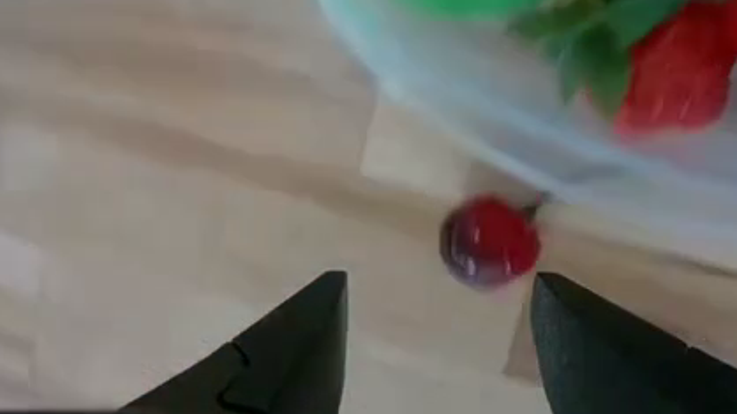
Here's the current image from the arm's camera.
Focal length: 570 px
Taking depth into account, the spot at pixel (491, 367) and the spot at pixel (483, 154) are 5.6 centimetres apart.
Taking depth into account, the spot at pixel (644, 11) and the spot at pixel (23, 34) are 15.6 centimetres apart.
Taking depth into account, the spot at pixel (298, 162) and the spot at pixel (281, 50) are 2.9 centimetres apart.
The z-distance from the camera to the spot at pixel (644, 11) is 9.5 centimetres.
